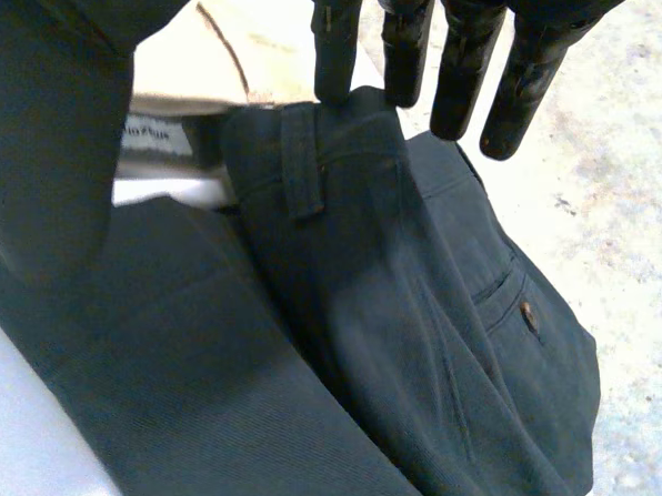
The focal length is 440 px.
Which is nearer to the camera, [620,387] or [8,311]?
[8,311]

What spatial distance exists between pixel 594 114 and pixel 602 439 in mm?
409

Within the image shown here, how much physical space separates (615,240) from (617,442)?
0.843 feet

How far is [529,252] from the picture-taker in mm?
580

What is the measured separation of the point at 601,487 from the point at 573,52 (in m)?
0.552

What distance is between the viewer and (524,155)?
57.0cm

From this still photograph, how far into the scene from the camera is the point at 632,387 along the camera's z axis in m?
0.541

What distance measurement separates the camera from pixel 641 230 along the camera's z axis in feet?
1.700

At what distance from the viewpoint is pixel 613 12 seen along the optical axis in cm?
50.7

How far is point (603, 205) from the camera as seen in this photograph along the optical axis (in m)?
0.534

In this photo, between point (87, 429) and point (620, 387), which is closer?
point (87, 429)

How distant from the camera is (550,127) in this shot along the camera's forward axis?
1.812 feet

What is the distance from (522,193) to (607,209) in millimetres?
97

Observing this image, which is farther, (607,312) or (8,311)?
(607,312)

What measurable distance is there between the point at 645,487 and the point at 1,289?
2.312 feet

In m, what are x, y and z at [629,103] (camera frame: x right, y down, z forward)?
(0.344, -0.167, 0.510)

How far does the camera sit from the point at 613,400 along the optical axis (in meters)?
0.552

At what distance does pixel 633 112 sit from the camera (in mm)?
509

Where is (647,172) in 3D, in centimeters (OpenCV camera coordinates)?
(36.5, -8.7, 50.9)

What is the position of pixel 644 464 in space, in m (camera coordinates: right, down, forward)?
(0.387, 0.267, 0.544)

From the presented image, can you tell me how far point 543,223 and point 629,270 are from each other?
0.359 feet
